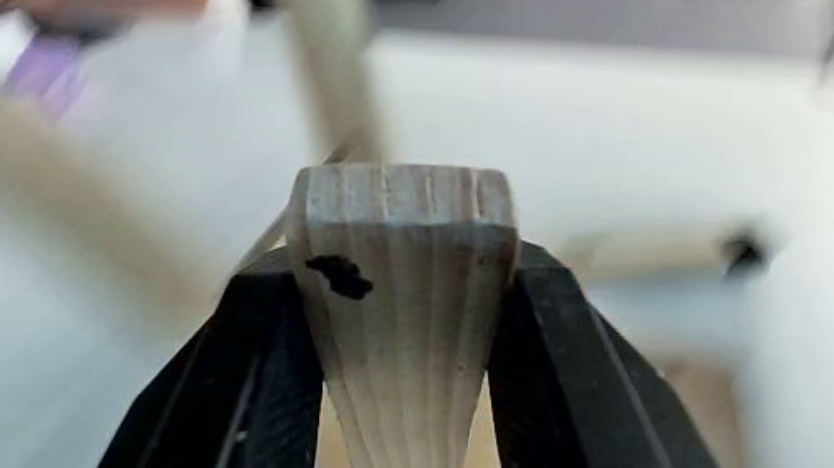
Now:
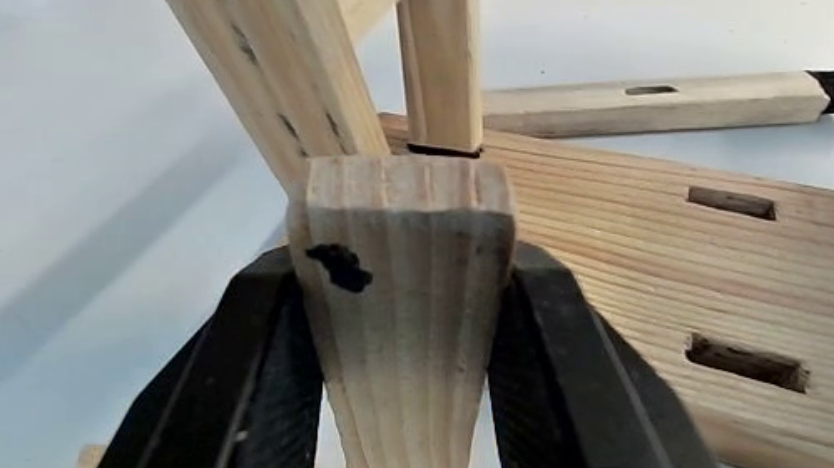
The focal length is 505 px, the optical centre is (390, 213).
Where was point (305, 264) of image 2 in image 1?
on the gripper
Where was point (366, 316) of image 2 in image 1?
on the gripper
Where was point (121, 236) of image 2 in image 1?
[94, 429]
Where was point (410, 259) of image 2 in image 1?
on the gripper
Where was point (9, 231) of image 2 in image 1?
out of view
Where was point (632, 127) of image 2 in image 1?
hidden
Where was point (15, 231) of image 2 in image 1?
[4, 425]
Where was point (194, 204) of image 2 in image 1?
hidden
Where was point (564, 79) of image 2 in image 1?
hidden
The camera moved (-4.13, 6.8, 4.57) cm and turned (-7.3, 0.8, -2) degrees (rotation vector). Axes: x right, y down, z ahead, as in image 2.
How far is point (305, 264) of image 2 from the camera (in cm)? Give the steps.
Same point in image 1: it moves with the camera, so can't triangulate
Estimated depth ≈ 7.2 cm
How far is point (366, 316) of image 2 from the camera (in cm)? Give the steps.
Same point in image 1: it moves with the camera, so can't triangulate
Estimated depth ≈ 7.7 cm
